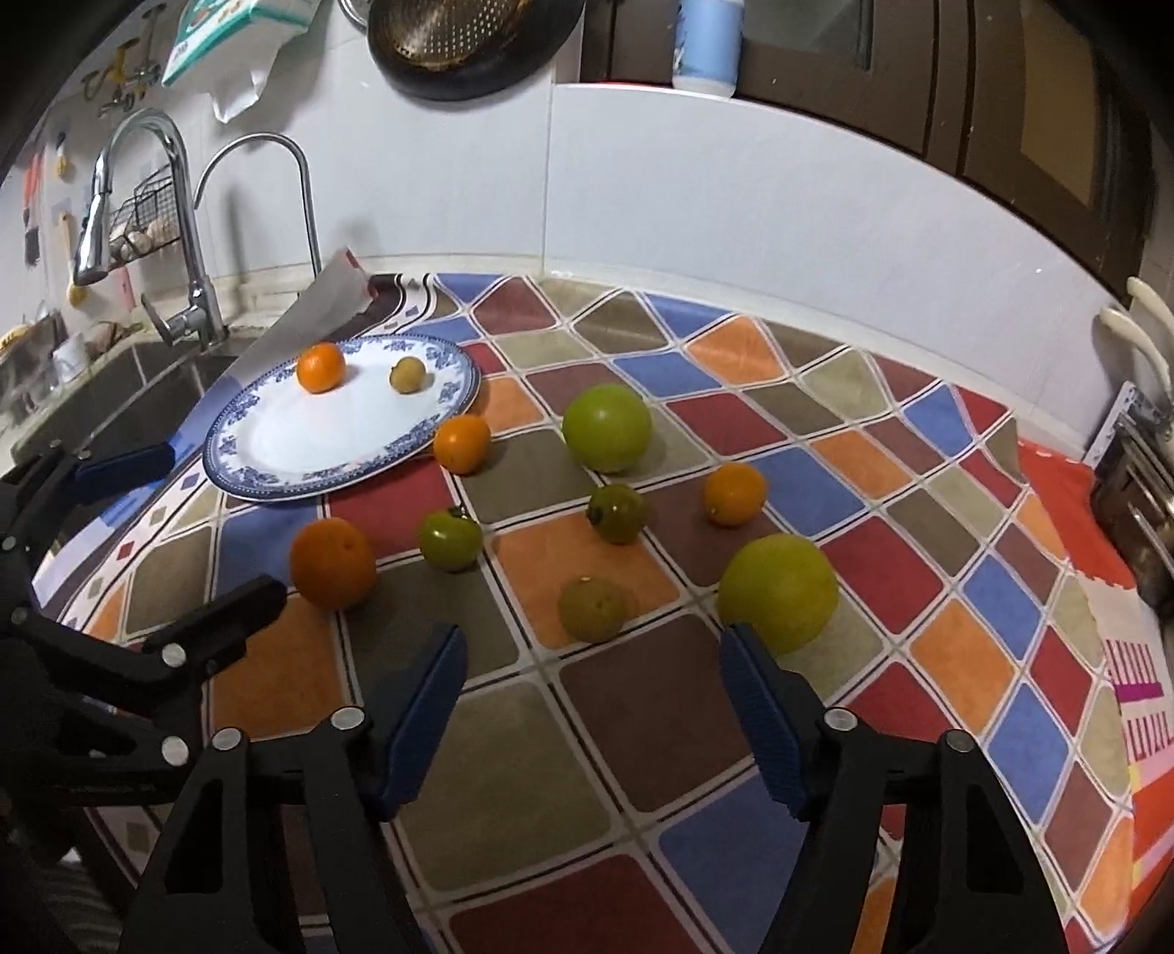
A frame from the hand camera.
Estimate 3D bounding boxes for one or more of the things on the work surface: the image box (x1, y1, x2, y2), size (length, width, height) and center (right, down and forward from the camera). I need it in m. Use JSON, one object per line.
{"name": "small green fruit", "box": [418, 507, 484, 572], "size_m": [0.028, 0.020, 0.024], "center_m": [-0.062, 0.031, 0.198]}
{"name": "small green fruit", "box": [586, 484, 648, 545], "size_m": [0.027, 0.018, 0.024], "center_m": [0.014, 0.021, 0.217]}

